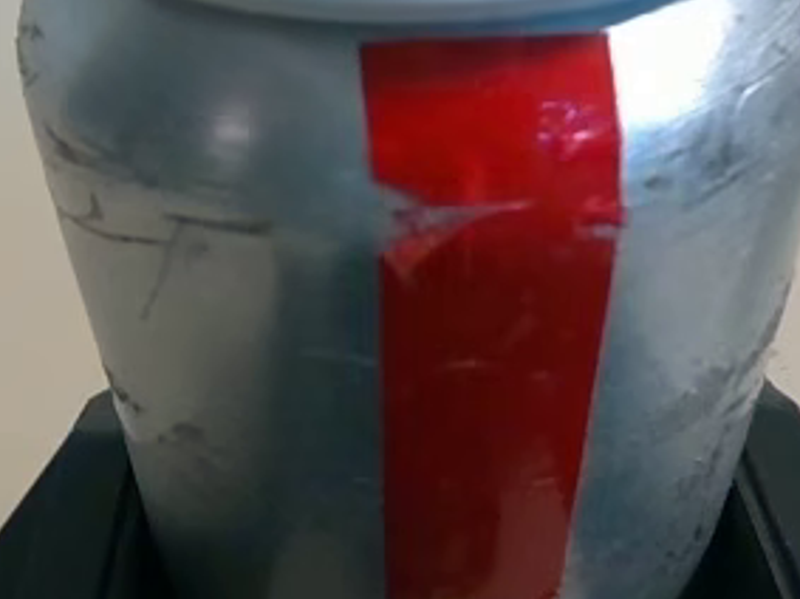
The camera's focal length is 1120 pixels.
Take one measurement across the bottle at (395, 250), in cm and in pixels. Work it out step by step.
True span ≈ 4.7 cm
Edge pixels: (69, 250), (795, 250)
Apparent span = 795 - 69 = 726 px
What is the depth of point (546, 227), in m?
0.059
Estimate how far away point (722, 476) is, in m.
0.085
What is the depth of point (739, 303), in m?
0.070
